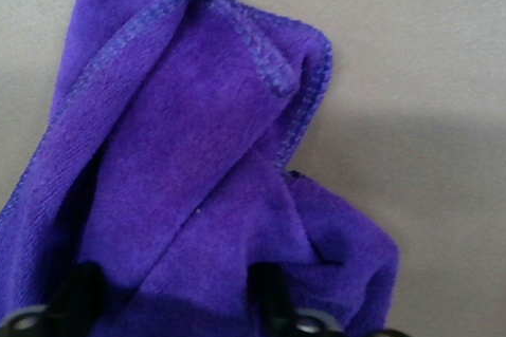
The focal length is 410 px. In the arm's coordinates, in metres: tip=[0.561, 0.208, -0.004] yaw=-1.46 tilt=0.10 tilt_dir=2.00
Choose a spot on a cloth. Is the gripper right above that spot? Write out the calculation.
Cloth: at (183, 186)
Where the gripper would land: (181, 283)
Gap right in the picture ~ 0.007 m
Gap up in the picture ~ 0.050 m
Picture right, in the arm's axes = (cos(yaw), sin(yaw)) = (cos(-1.46), sin(-1.46)) = (0.111, -0.994)
Picture up, in the arm's axes = (-sin(yaw), cos(yaw)) = (0.994, 0.111)
Move = gap right * picture right + gap up * picture up = 0.007 * (0.111, -0.994) + 0.050 * (0.994, 0.111) = (0.050, -0.001) m
New position = tip + move = (0.561, 0.208) + (0.050, -0.001) = (0.611, 0.207) m
Distance to move = sqrt(0.050**2 + (-0.001)**2) = 0.050 m
Lined up (within 0.02 m)? 0.050 >= 0.02, so no
